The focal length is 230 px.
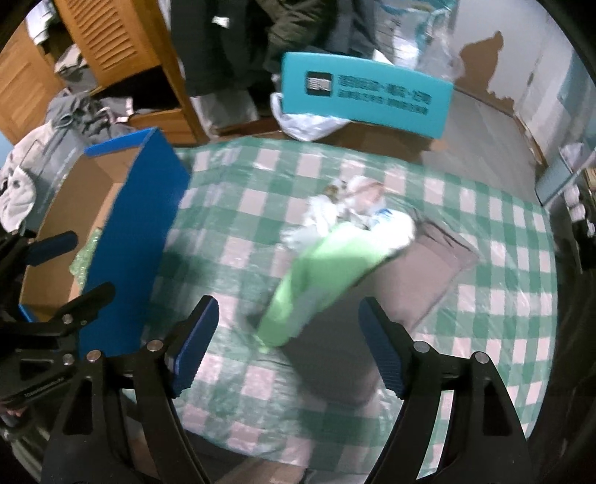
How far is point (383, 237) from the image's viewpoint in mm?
222

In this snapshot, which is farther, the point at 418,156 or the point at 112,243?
the point at 418,156

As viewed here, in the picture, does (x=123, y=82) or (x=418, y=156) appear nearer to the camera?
(x=418, y=156)

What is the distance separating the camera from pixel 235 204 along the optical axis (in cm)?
28.6

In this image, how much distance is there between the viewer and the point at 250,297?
24.8 centimetres

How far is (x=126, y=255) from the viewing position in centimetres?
21.2

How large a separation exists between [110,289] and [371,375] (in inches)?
9.74

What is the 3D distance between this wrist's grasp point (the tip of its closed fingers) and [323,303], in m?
0.082

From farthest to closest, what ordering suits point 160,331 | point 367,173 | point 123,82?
point 123,82 → point 367,173 → point 160,331

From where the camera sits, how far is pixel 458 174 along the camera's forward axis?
704 millimetres

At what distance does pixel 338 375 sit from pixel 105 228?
279mm

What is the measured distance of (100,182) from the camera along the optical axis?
33.1 cm

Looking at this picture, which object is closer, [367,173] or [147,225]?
[147,225]

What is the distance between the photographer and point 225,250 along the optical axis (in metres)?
0.265

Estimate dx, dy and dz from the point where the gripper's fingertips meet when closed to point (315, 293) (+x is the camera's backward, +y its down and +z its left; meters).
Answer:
(-0.077, 0.012, -0.024)

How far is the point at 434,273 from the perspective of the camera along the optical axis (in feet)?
0.535

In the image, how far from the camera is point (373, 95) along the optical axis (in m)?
0.356

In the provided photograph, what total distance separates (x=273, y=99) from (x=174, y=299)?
0.436m

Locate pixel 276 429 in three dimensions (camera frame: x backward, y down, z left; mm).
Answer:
(-178, 195, 13)

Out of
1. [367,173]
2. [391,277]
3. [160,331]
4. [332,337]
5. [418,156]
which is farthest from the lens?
[418,156]

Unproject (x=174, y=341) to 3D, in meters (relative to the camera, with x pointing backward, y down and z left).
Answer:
(-0.074, 0.038, 0.044)

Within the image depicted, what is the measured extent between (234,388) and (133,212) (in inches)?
8.86

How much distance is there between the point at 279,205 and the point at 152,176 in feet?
0.551

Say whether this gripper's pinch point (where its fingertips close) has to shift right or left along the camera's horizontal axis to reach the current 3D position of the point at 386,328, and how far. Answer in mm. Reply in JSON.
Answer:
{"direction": "right", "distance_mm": 39}

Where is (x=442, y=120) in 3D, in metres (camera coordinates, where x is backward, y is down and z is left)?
(-0.344, -0.246, -0.316)

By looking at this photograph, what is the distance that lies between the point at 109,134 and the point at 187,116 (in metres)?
0.396

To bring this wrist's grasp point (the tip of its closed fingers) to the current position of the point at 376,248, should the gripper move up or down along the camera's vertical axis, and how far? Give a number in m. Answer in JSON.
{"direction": "up", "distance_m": 0.029}
